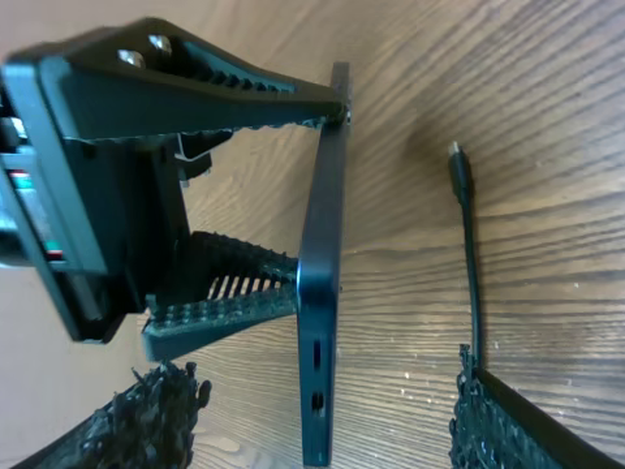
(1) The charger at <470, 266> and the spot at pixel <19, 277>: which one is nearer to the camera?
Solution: The charger at <470, 266> is in front.
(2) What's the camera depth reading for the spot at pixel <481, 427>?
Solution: Looks like 0.081 metres.
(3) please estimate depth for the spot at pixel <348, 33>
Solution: 0.314 metres, roughly.
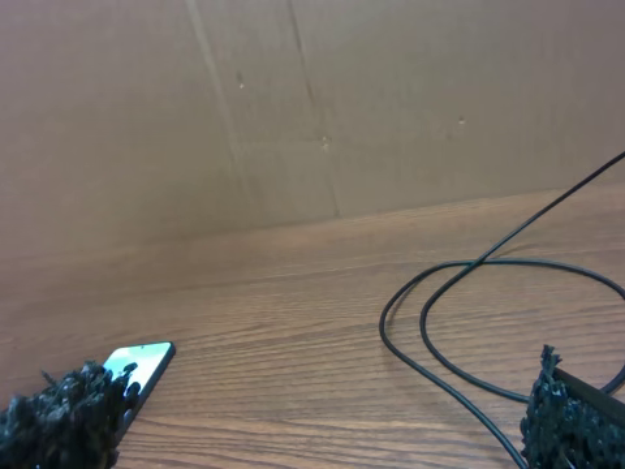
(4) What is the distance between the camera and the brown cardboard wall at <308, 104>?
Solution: I'd say 0.598 metres.
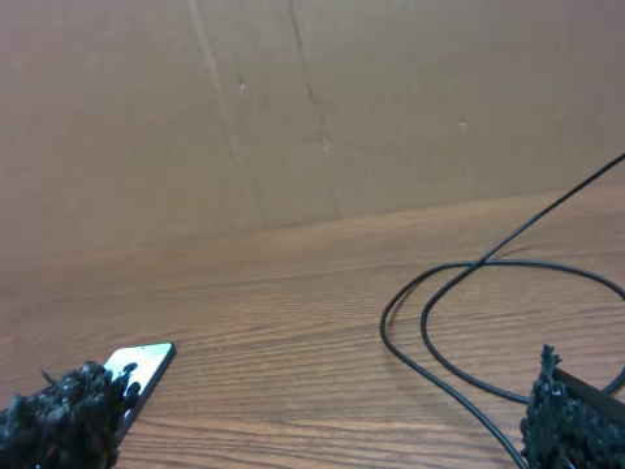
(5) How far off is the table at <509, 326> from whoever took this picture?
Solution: Somewhere near 0.355 metres.
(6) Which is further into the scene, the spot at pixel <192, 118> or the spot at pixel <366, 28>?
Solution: It would be the spot at pixel <192, 118>.
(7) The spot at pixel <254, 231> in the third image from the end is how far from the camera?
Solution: Looks like 0.424 metres.
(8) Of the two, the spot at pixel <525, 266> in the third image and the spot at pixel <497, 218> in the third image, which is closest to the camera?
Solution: The spot at pixel <525, 266> in the third image is in front.
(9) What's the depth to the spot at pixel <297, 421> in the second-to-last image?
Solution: It's roughly 0.325 metres from the lens.
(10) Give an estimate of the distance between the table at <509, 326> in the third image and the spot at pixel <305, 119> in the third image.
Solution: I get 0.394 metres.
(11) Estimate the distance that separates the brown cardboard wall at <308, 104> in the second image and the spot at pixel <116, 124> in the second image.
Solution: That's roughly 0.323 metres.
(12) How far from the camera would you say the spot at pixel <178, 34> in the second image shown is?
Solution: Around 0.603 metres.
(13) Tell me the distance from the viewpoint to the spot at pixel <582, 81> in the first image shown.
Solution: Roughly 0.175 metres from the viewpoint.
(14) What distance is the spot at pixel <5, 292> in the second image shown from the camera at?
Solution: Roughly 0.736 metres.
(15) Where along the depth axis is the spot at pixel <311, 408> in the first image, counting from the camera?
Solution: That's 0.096 metres.
